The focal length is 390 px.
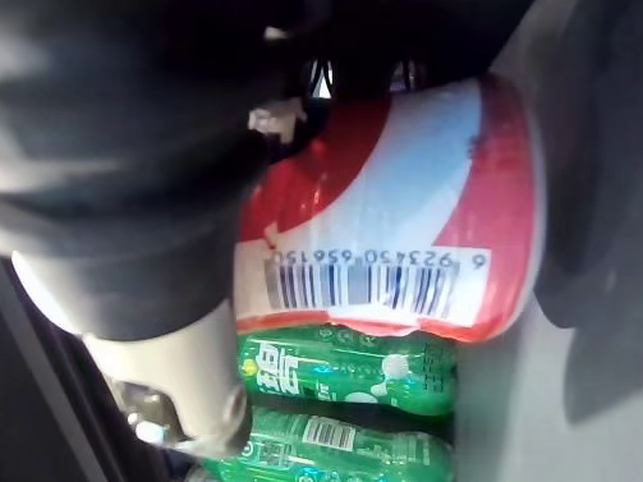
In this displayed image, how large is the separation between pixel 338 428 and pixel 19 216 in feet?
0.936

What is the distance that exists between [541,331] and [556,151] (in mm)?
49

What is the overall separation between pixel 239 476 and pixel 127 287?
296 mm

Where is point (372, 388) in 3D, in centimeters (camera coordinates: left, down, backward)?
(-3.8, 11.0, -29.5)

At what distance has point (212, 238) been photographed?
0.205 feet

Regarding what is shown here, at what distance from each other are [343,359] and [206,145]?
26.3 cm

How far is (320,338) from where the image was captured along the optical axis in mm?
296

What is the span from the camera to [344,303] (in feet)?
0.305

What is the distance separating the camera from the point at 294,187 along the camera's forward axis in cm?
9.2

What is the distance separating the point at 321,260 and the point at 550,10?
91 mm

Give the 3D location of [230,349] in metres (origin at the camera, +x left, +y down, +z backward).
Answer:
(0.019, 0.023, -0.080)

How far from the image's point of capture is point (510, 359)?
0.144 metres

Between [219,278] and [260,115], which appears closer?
[219,278]

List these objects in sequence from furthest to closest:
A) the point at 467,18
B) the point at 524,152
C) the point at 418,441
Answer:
the point at 418,441 → the point at 467,18 → the point at 524,152

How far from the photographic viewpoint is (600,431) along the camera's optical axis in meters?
0.082

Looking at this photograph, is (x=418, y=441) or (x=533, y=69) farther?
(x=418, y=441)

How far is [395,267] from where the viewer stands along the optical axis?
0.294 ft

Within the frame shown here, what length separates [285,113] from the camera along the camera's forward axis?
9.4 cm

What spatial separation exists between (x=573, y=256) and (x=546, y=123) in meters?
0.039

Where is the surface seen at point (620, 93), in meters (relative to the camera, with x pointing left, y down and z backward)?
(-0.055, -0.027, -0.077)

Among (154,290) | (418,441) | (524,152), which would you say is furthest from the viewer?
(418,441)

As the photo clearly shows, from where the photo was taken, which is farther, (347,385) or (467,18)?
(347,385)

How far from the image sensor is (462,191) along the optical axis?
88 mm
